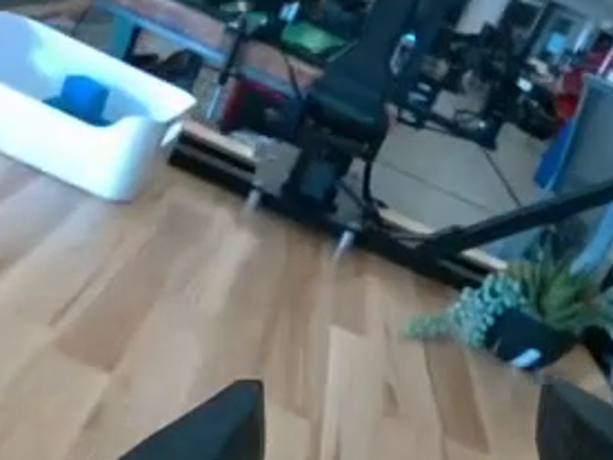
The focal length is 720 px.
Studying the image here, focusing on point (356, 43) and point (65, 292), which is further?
point (356, 43)

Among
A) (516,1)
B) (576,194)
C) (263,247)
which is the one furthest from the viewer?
(516,1)

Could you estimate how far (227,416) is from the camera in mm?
90

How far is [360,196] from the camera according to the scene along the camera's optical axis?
31.88 inches

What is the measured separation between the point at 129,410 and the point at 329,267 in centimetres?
33.2

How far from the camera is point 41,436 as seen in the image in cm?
35.7

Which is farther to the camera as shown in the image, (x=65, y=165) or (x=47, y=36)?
(x=47, y=36)

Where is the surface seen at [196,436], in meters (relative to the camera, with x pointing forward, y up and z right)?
(0.083, -0.024, -0.013)

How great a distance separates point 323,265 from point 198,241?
0.430 ft

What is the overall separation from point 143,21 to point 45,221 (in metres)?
1.374

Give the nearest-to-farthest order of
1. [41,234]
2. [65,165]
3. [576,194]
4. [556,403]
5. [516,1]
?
[556,403] → [41,234] → [65,165] → [576,194] → [516,1]

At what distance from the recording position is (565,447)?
94 mm

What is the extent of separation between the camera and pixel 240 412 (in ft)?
0.300

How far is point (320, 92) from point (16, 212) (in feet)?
1.046

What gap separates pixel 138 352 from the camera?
1.489 feet

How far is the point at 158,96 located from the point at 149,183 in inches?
3.68

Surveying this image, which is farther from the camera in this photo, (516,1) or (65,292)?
(516,1)

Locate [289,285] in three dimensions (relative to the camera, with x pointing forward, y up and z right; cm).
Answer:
(63.5, -5.0, -1.4)

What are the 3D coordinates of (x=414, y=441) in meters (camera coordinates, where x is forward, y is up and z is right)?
(0.487, -0.147, 0.075)

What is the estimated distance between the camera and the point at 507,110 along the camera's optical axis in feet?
6.817

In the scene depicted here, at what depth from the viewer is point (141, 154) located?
62.2 centimetres

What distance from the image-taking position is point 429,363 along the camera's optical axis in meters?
0.610

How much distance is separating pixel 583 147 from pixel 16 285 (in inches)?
82.62
